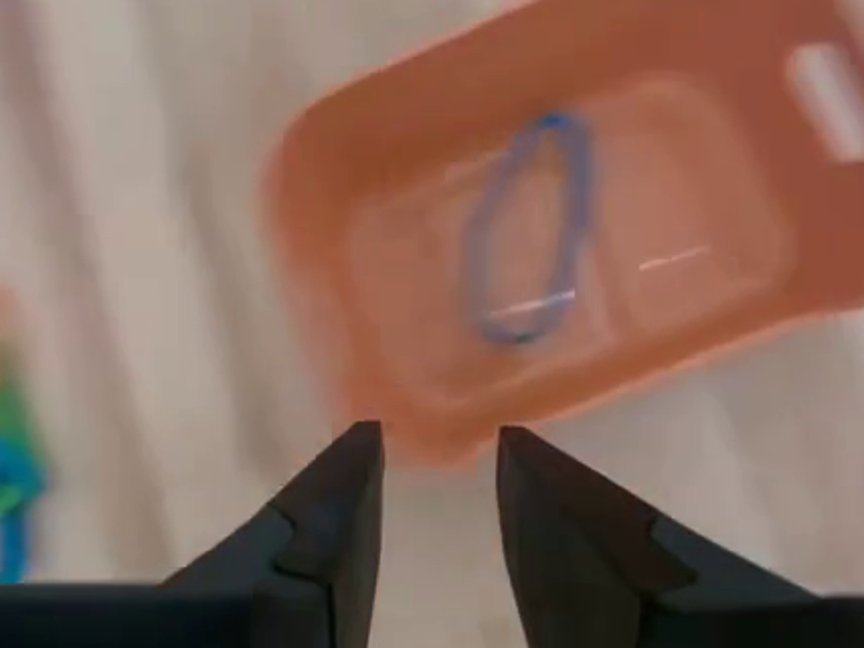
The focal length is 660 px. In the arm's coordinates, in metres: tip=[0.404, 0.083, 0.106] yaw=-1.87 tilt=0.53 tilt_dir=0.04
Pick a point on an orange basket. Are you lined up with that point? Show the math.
Orange basket: at (769, 221)
Spot straight below the gripper: (481, 437)
Error right in the picture ≈ 0.090 m
Error up in the picture ≈ 0.067 m
Picture right, in the arm's axes = (cos(yaw), sin(yaw)) = (cos(-1.87), sin(-1.87)) = (-0.295, -0.956)
Picture up, in the arm's axes = (-sin(yaw), cos(yaw)) = (0.956, -0.295)
Move = error right × picture right + error up × picture up = 0.090 × (-0.295, -0.956) + 0.067 × (0.956, -0.295) = (0.038, -0.106) m
Target = tip + move = (0.404, 0.083) + (0.038, -0.106) = (0.442, -0.023) m
Length of the move = √(0.038² + (-0.106)²) = 0.113 m
Lined up (within 0.02 m)? 0.113 ≥ 0.02, so no
